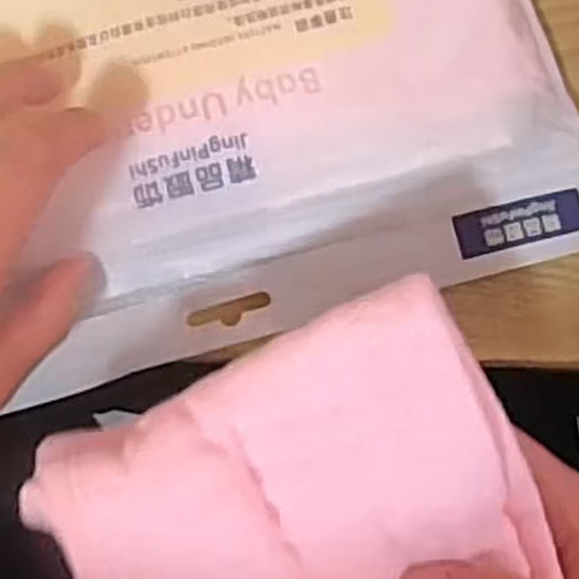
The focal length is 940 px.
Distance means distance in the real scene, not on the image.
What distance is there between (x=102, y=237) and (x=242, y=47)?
86 millimetres

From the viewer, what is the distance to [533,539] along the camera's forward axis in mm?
285

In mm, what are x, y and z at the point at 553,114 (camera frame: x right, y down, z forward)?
(99, -66, 344)

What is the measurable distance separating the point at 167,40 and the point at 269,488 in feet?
0.532

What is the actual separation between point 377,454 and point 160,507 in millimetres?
61

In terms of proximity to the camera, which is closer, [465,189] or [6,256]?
[6,256]

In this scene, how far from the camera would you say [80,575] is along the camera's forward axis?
0.261 meters

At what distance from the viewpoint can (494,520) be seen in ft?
0.917

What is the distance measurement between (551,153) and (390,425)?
0.133 m

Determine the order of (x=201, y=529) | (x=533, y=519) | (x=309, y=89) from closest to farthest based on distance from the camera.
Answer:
(x=201, y=529) → (x=533, y=519) → (x=309, y=89)

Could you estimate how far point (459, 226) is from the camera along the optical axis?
346 millimetres

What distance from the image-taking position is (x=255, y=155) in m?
0.336

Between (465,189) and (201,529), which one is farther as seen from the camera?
(465,189)

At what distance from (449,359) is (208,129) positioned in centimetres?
12.6

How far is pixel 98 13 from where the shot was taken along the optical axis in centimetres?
33.3

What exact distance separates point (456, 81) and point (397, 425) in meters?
0.135

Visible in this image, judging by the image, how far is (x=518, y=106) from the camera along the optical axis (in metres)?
0.336

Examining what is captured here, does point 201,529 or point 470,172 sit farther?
point 470,172

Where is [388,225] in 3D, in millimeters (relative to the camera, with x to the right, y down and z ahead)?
(36, -24, 344)

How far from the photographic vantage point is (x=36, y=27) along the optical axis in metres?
0.336

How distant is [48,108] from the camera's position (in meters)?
0.291

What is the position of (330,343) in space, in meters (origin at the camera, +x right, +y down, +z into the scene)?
(0.012, 0.015, 0.268)

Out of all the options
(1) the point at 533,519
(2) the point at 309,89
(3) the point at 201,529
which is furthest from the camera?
(2) the point at 309,89
